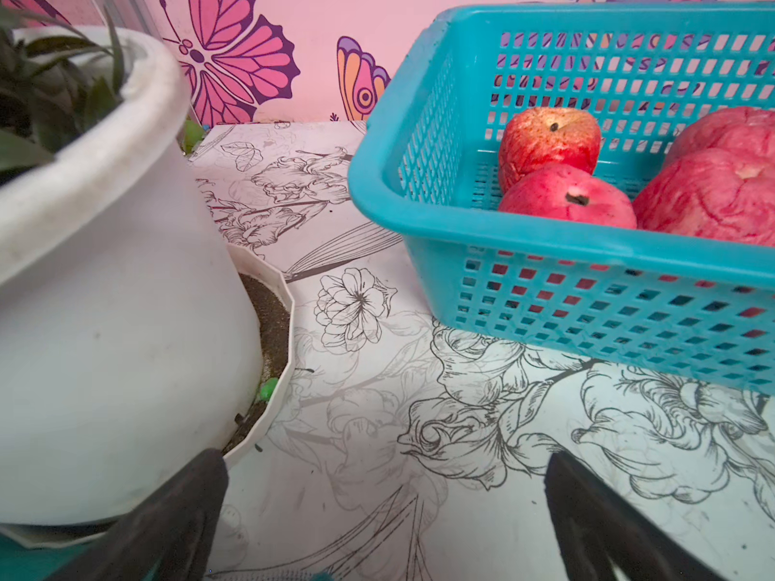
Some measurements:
**Question:** Before grasping the red apple seen at (x=558, y=134), does the gripper need to go left?
**Answer:** Nope.

**Question:** Before grasping the teal basket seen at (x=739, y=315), does the gripper need to go left?
**Answer:** Nope.

**Question:** Before grasping the round bare apple seen at (x=720, y=194), does the gripper need to go left?
**Answer:** Nope.

**Question:** gripper pushed 7.5 centimetres where it points... still short of the red apple seen at (x=558, y=134)?
**Answer:** Yep.

